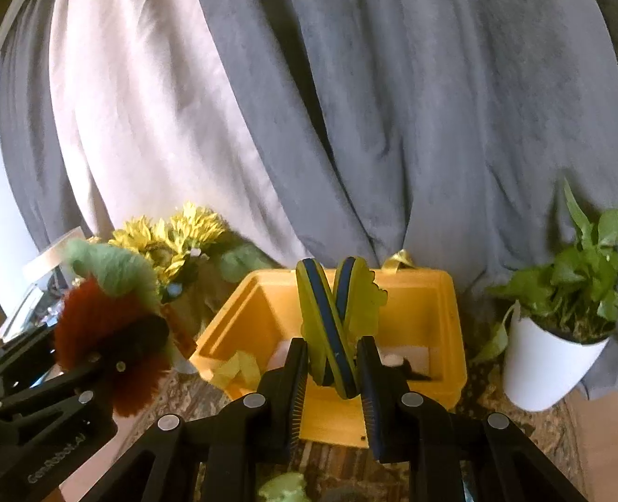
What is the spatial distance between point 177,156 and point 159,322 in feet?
1.21

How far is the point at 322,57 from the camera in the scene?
0.910 ft

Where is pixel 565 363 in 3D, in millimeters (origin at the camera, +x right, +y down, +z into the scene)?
(267, 114, 191)

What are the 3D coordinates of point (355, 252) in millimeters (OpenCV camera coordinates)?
(67, 2, 414)

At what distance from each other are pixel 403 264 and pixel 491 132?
22.5 centimetres

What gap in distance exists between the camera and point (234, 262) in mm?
430

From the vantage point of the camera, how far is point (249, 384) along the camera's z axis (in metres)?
0.25

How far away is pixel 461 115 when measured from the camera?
0.24 m

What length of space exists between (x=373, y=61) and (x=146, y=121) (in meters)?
0.38

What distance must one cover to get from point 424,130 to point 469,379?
33.8 cm

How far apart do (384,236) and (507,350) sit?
23.6cm

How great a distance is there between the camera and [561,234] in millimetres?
286

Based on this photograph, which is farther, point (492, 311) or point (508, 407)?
point (492, 311)

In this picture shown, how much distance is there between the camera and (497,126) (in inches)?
11.53

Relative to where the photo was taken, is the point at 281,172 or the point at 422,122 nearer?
the point at 422,122

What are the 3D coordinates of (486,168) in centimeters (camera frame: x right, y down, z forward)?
(25.4, -12.5, 34.6)

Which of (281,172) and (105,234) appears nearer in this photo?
(281,172)

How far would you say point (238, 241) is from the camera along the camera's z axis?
1.507 feet

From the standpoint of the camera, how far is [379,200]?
1.215 feet

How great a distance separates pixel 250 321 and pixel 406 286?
22.3 centimetres

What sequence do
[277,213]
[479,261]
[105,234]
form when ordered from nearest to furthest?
[479,261] → [277,213] → [105,234]

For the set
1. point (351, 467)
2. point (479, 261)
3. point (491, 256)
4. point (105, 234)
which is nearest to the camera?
point (351, 467)

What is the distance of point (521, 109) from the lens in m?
0.24
